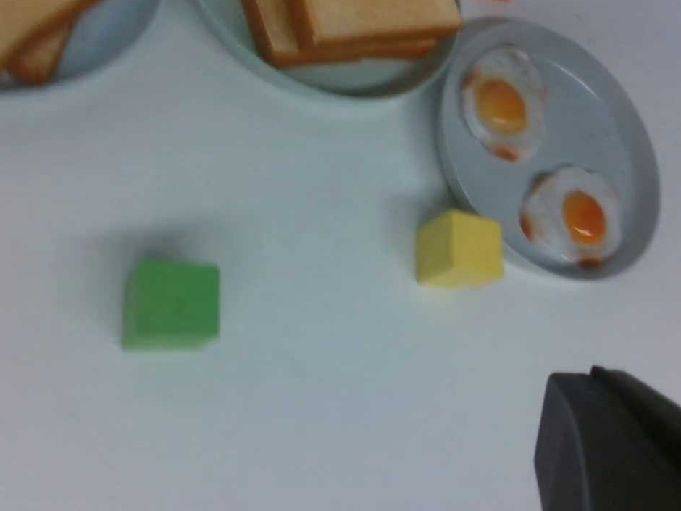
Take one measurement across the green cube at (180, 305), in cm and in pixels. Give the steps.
True size ≈ 3.8 cm
Endpoints: (125, 305), (218, 305)
Size in pixels = 218 - 125 = 93 px
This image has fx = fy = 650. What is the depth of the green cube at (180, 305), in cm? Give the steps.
Depth = focal length · true size / size in pixels = 650 · 3.8 / 93 = 26.6 cm
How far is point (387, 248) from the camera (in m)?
0.373
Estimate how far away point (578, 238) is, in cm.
43.3
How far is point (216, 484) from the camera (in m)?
0.294
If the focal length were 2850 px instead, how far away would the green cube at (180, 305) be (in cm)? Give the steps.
Depth = focal length · true size / size in pixels = 2850 · 3.8 / 93 = 116.5 cm
